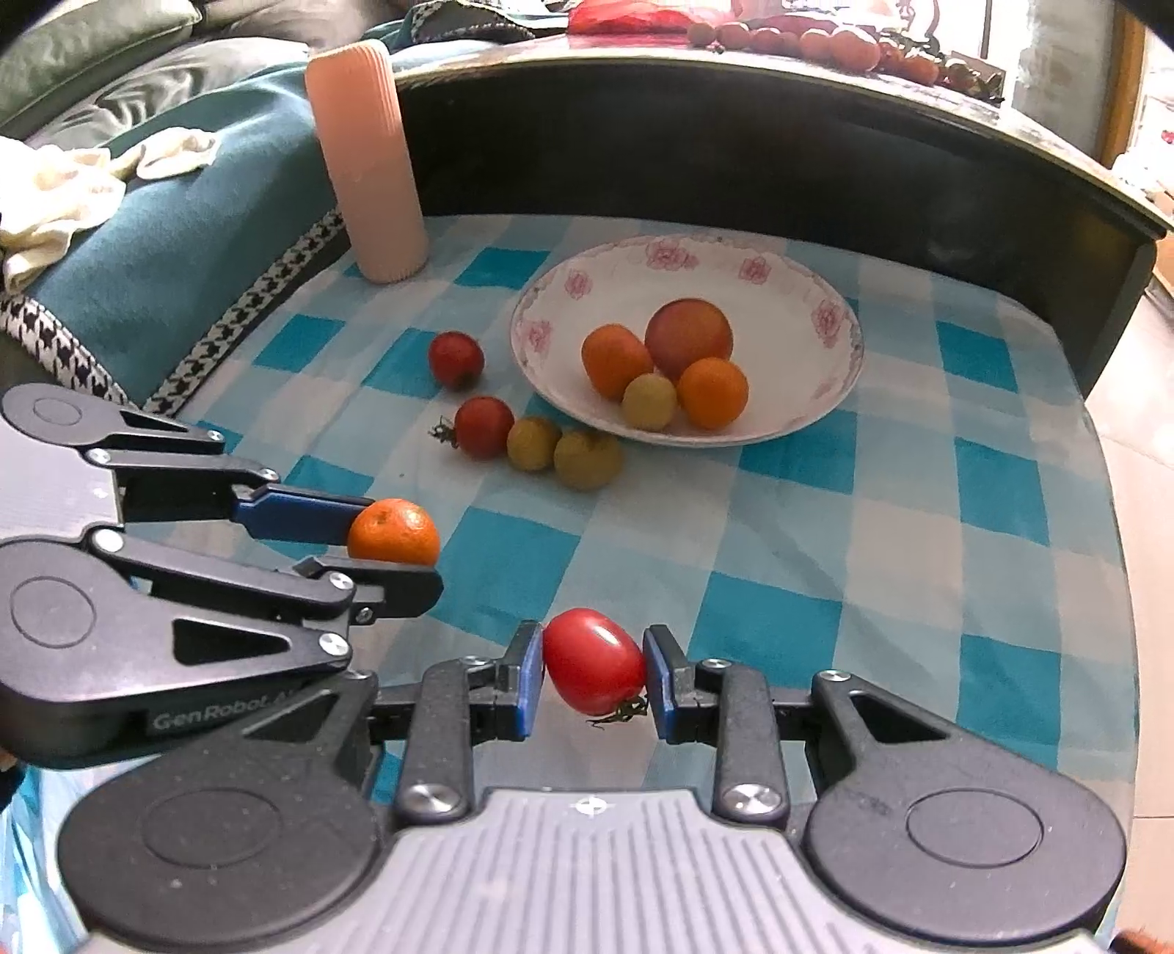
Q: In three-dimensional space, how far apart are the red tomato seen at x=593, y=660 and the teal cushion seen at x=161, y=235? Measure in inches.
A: About 14.9 in.
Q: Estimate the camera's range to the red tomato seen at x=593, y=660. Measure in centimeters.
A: 13.1 cm or so.
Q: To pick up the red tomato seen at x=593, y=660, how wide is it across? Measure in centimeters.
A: I'd put it at 2.3 cm.
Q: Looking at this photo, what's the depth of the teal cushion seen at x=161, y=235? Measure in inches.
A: It's about 9.6 in away.
